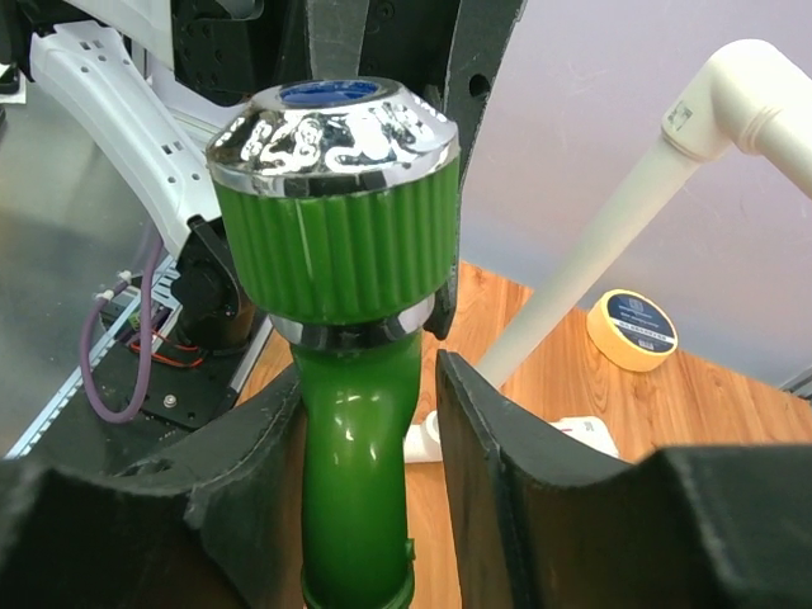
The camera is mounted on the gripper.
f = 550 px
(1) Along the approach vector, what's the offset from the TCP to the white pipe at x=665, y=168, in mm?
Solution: 138 mm
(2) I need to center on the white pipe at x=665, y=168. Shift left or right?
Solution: Right
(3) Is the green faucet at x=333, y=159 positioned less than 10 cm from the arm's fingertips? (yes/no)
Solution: Yes
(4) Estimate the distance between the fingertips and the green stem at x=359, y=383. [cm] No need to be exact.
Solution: 5 cm
